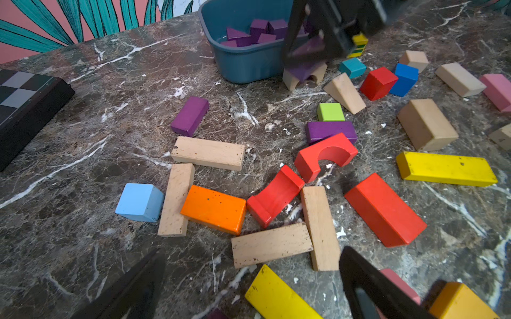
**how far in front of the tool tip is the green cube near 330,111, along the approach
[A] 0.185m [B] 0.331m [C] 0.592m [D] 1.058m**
A

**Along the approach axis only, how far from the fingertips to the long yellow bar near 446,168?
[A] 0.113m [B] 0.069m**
A

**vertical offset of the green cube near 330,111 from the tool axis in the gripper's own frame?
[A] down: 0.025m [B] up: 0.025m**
B

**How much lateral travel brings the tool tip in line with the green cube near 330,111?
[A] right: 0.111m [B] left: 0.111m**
A

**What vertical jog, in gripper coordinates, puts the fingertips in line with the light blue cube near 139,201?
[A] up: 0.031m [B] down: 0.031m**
B

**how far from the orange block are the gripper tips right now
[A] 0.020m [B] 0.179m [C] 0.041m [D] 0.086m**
D

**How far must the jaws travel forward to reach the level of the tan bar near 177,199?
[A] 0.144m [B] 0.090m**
B

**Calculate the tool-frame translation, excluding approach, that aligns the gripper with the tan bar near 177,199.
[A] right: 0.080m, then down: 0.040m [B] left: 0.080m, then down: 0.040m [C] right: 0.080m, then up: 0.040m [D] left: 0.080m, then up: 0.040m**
B

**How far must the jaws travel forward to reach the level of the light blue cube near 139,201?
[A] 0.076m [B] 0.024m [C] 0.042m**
A

